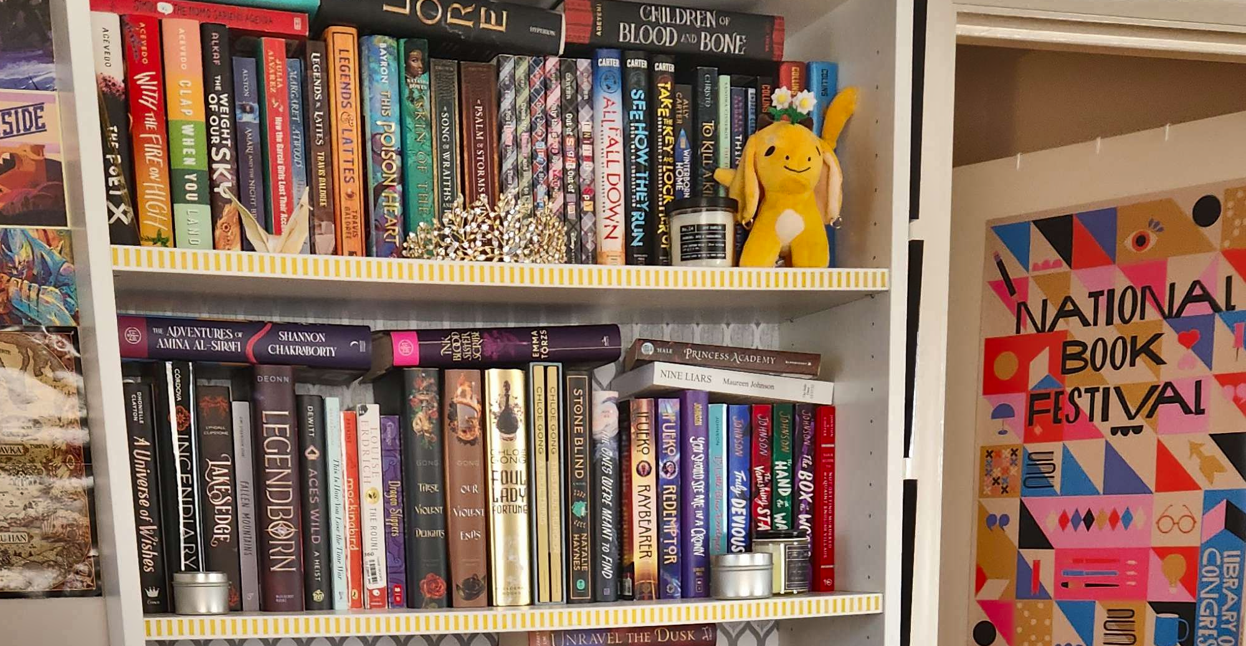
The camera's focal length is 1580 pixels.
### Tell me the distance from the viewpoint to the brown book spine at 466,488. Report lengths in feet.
About 5.0 feet

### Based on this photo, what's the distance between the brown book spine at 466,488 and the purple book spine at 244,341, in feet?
About 0.8 feet

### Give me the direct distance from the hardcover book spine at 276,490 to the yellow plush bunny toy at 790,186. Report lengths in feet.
About 1.9 feet

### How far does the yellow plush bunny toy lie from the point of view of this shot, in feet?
About 5.2 feet

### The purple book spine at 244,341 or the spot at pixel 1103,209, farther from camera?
The spot at pixel 1103,209

